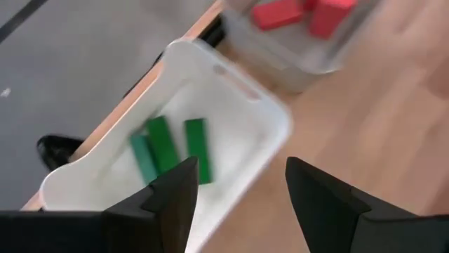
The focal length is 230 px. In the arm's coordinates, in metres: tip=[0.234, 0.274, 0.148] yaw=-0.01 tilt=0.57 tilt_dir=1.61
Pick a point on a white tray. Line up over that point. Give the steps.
White tray: pixel (200, 88)
Going straight down, the gripper lands at: (239, 174)
Error right in the picture ≈ -0.048 m
Error up in the picture ≈ 0.105 m
Picture right, in the arm's axes = (cos(yaw), sin(yaw)) = (cos(-0.01), sin(-0.01)) = (1.000, -0.010)
Picture up, in the arm's axes = (-sin(yaw), cos(yaw)) = (0.010, 1.000)
Move = error right · picture right + error up · picture up = -0.048 · (1.000, -0.010) + 0.105 · (0.010, 1.000) = (-0.047, 0.105) m
New position = tip + move = (0.234, 0.274) + (-0.047, 0.105) = (0.187, 0.379) m
Distance to move = √((-0.047)² + 0.105²) = 0.115 m
Lined up already (within 0.02 m)? 0.115 ≥ 0.02, so no
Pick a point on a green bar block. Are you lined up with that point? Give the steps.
Green bar block: pixel (193, 125)
Going straight down, the gripper lands at: (239, 174)
Error right in the picture ≈ -0.053 m
Error up in the picture ≈ 0.055 m
Picture right, in the arm's axes = (cos(yaw), sin(yaw)) = (cos(-0.01), sin(-0.01)) = (1.000, -0.010)
Picture up, in the arm's axes = (-sin(yaw), cos(yaw)) = (0.010, 1.000)
Move = error right · picture right + error up · picture up = -0.053 · (1.000, -0.010) + 0.055 · (0.010, 1.000) = (-0.052, 0.056) m
New position = tip + move = (0.234, 0.274) + (-0.052, 0.056) = (0.182, 0.330) m
Distance to move = √((-0.052)² + 0.056²) = 0.076 m
Lined up (within 0.02 m)? 0.076 ≥ 0.02, so no
